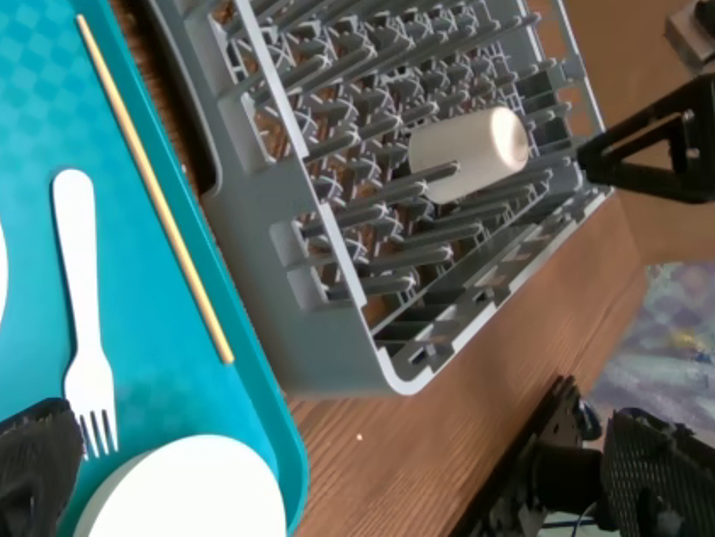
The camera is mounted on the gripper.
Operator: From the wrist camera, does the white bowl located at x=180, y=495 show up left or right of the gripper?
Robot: Left
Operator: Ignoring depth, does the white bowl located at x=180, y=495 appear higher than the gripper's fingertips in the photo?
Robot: No
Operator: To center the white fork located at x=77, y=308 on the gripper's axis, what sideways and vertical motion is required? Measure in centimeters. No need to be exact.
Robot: Left 15 centimeters and down 10 centimeters
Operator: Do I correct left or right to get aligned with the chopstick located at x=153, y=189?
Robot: Left
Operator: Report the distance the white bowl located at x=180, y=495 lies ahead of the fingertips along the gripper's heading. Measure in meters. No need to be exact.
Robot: 0.13 meters
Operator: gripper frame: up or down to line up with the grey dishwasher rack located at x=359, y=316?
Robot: Down
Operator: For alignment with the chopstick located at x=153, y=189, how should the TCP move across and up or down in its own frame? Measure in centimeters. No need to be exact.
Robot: Left 12 centimeters and down 6 centimeters
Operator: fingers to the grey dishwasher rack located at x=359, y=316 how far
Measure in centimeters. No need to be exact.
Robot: 24 centimeters
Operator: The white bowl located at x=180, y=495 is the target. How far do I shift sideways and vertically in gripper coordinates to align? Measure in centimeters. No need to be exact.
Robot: Left 9 centimeters and down 18 centimeters
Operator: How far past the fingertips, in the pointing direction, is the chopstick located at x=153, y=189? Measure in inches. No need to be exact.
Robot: 10 inches
